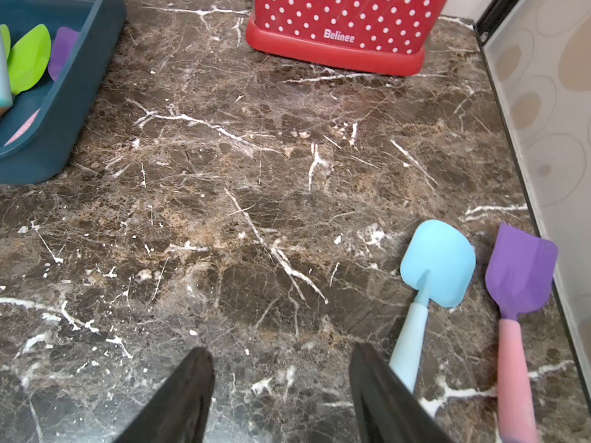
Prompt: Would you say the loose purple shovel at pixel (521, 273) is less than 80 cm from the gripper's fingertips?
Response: Yes.

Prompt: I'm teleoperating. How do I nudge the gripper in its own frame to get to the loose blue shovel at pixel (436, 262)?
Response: Right 16.9 cm, down 8.8 cm and forward 17.0 cm.

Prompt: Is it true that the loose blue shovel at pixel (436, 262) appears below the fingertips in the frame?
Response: No.

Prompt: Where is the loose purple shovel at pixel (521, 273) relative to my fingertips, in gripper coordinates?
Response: Right 26.1 cm, down 9.7 cm and forward 16.6 cm.

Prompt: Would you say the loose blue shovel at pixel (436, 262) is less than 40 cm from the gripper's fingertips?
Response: Yes.

